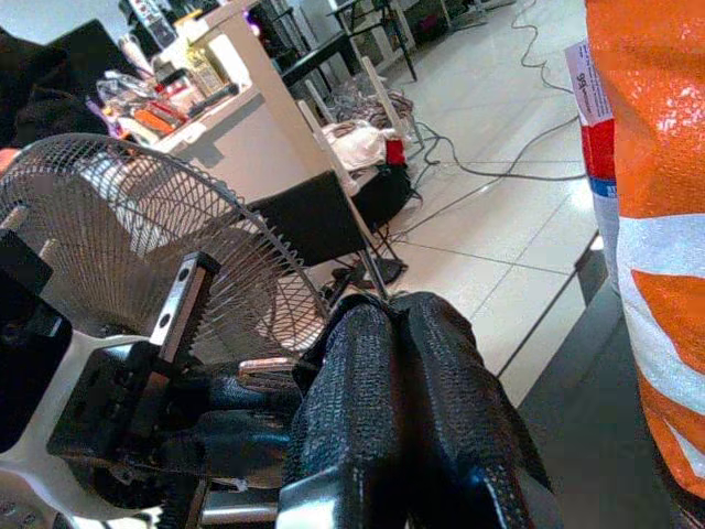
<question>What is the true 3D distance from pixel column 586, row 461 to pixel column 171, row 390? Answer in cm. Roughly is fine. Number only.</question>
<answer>34</answer>
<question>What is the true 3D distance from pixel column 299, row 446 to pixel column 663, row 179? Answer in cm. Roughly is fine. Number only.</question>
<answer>19</answer>
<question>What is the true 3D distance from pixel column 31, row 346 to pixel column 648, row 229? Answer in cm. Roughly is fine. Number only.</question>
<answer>24</answer>
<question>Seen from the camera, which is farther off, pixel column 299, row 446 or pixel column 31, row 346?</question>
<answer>pixel column 31, row 346</answer>
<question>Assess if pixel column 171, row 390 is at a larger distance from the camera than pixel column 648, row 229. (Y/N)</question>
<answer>N</answer>
